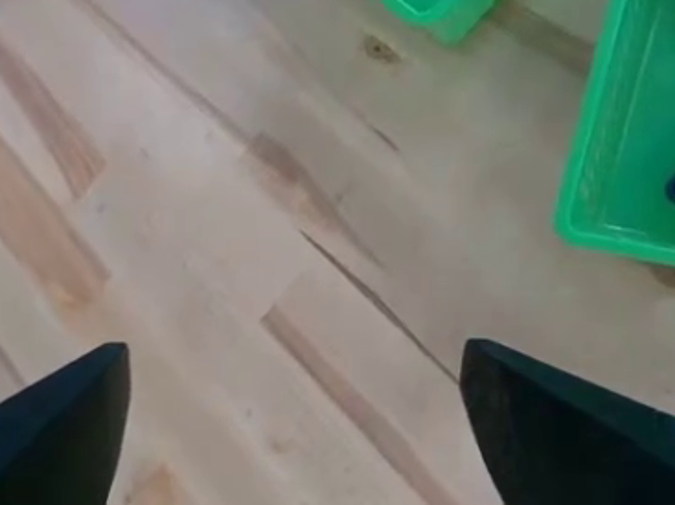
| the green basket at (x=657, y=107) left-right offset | Right: 135 millimeters. |
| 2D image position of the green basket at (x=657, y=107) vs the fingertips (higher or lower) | Higher. |
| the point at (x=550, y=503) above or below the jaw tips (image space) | Below. |
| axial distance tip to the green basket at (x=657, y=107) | 125 millimeters. |
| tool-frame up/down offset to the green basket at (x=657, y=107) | Up: 36 millimeters. |
